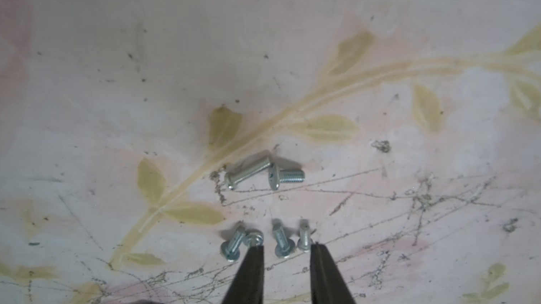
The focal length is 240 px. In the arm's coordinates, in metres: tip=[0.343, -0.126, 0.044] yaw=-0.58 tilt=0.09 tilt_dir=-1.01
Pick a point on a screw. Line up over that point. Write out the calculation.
Screw: at (262, 163)
Where the gripper would land: (282, 197)
Offset right in the picture ≈ -0.009 m
Offset up in the picture ≈ 0.021 m
Picture right, in the arm's axes = (cos(yaw), sin(yaw)) = (cos(-0.58), sin(-0.58)) = (0.836, -0.548)
Picture up, in the arm's axes = (-sin(yaw), cos(yaw)) = (0.548, 0.836)
Move = offset right * picture right + offset up * picture up = -0.009 * (0.836, -0.548) + 0.021 * (0.548, 0.836) = (0.004, 0.022) m
Goal = tip + move = (0.343, -0.126) + (0.004, 0.022) = (0.347, -0.104) m
Distance to move = sqrt(0.004^2 + 0.022^2) = 0.022 m
Already lined up (within 0.02 m)? 0.022 >= 0.02, so no
